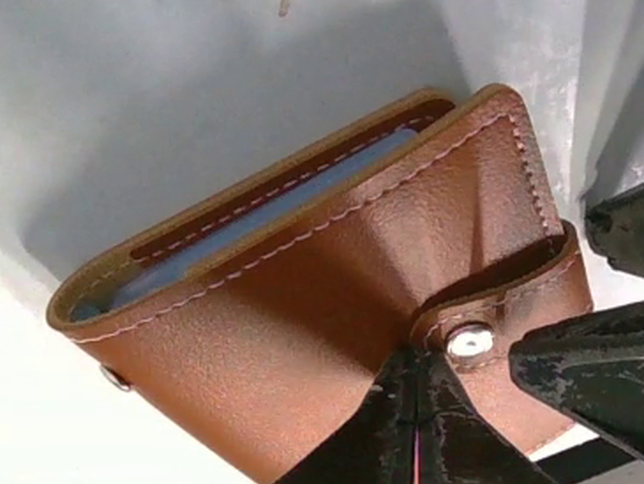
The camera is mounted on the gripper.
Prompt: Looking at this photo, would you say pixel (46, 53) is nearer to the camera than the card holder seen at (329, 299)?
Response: Yes.

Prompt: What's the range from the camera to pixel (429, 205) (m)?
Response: Somewhere near 0.123 m.

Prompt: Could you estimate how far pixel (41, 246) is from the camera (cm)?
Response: Approximately 12.5 cm.

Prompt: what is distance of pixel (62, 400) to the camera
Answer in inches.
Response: The depth is 5.9 in.

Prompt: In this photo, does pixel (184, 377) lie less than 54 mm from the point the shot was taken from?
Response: No.

